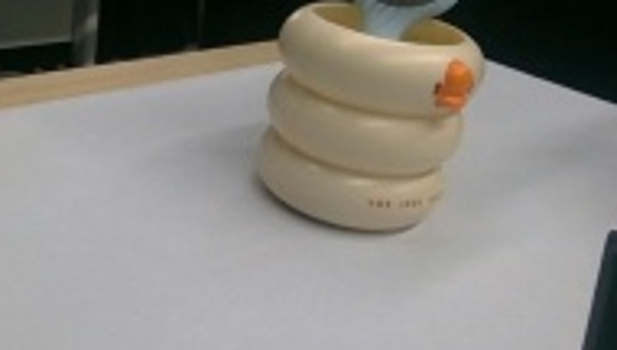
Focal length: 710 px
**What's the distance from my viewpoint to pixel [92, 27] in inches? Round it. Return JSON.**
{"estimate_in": 76}

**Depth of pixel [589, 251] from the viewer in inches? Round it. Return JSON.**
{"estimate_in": 17}

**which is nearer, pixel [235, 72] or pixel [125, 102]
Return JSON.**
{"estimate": "pixel [125, 102]"}

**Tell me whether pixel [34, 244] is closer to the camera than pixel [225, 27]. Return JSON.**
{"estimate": true}

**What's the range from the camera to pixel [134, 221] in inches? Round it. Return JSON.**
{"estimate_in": 13}

